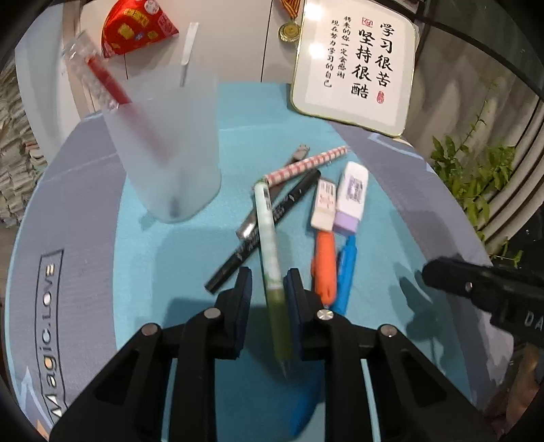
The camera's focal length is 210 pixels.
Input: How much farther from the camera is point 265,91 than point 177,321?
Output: Looks like 0.206 m.
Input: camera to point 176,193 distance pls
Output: Depth: 0.125 m.
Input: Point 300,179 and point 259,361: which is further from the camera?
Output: It would be point 300,179.
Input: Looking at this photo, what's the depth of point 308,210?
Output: Depth: 0.167 m.
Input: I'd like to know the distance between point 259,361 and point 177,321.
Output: roughly 0.053 m
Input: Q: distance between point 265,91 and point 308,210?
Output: I'd say 0.264 m.
